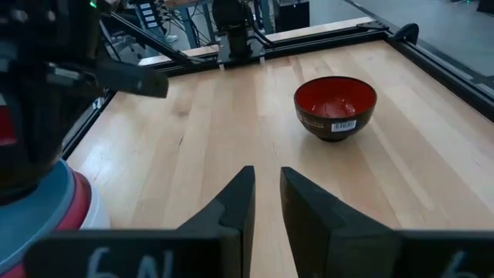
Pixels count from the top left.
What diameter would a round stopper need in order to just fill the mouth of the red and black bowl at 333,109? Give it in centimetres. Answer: 11.0 centimeters
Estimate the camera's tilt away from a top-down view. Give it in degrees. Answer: 51 degrees
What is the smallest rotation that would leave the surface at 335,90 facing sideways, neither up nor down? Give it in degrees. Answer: 34 degrees
